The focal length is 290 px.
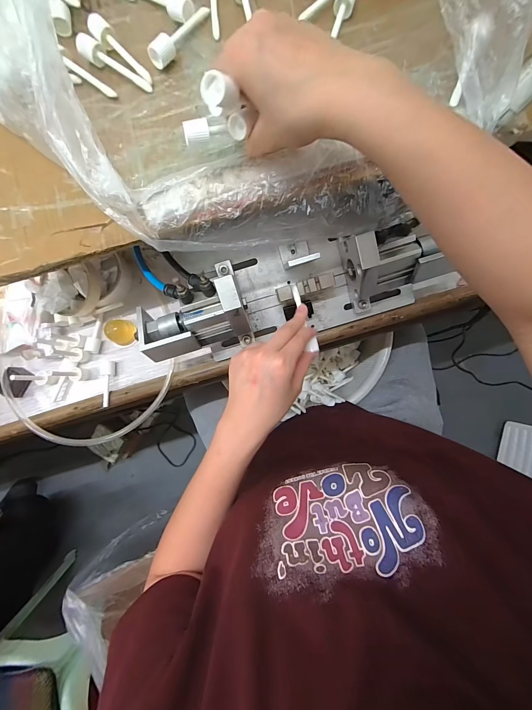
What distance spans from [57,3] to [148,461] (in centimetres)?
116.9

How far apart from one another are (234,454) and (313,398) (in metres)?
0.354

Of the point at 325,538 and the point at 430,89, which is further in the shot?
the point at 430,89

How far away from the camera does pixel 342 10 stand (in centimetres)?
28.7

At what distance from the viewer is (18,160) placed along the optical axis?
0.991ft

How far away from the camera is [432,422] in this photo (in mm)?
528

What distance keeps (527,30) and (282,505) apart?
42.3cm

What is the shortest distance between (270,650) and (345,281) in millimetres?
358

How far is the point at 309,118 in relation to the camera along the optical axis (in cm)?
19.4

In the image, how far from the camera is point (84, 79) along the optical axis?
298 mm

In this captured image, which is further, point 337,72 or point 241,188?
point 241,188

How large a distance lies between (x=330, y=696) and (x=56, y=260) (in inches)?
15.06

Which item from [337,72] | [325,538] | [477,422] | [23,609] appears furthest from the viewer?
[23,609]

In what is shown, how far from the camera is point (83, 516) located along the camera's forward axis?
3.662 feet

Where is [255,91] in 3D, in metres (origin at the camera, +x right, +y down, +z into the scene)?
(-0.008, -0.180, 0.201)

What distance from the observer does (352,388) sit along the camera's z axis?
60.3 centimetres

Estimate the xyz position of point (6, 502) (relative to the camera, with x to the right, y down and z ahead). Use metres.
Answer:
(-0.981, 0.556, 1.108)

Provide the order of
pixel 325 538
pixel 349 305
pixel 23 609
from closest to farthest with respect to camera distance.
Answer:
pixel 325 538, pixel 349 305, pixel 23 609

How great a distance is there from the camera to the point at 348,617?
17.4 cm

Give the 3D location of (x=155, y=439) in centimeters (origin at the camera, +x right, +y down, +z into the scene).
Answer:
(-42.0, 32.2, 111.8)

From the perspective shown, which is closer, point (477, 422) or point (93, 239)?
point (93, 239)

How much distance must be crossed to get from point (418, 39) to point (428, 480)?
0.410 meters

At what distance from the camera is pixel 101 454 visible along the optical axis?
103.7 centimetres
